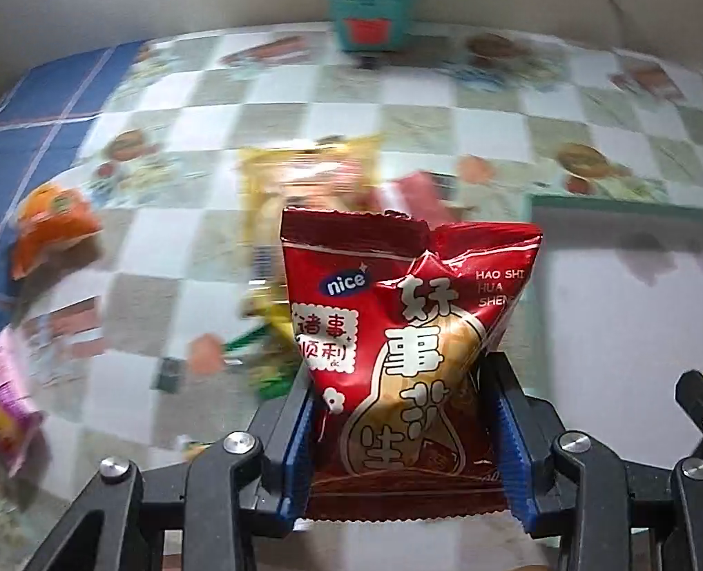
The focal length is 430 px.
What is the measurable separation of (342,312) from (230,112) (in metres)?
0.341

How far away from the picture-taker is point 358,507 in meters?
0.103

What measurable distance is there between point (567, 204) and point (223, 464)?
0.287 metres

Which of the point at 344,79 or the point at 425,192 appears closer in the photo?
the point at 425,192

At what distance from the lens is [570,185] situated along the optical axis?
31.0 cm

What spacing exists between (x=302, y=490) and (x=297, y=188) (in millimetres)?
192

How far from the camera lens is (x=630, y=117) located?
1.114 ft

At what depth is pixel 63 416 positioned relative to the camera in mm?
260

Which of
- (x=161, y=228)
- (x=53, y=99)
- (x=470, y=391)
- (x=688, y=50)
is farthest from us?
(x=53, y=99)

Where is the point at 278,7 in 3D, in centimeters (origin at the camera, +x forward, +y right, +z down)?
(41.6, -9.5, -32.1)

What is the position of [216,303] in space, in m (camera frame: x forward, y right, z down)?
(0.292, -0.096, 0.014)

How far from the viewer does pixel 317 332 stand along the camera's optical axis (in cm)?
10.2

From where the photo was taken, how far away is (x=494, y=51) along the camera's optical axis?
0.387 meters

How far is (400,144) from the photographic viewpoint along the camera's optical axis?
0.339 meters

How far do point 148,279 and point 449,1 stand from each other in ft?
1.364

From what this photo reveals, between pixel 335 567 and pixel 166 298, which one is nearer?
pixel 335 567

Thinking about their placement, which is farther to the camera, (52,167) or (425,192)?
(52,167)

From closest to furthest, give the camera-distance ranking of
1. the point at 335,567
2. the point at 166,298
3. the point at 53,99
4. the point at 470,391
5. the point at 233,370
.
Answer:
the point at 470,391 < the point at 335,567 < the point at 233,370 < the point at 166,298 < the point at 53,99

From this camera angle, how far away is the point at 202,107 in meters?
0.379

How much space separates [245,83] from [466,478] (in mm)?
412

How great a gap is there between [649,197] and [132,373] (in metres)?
0.442

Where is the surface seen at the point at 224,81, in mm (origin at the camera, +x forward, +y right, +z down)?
(395, -139, -209)

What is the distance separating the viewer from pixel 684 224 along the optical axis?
272mm
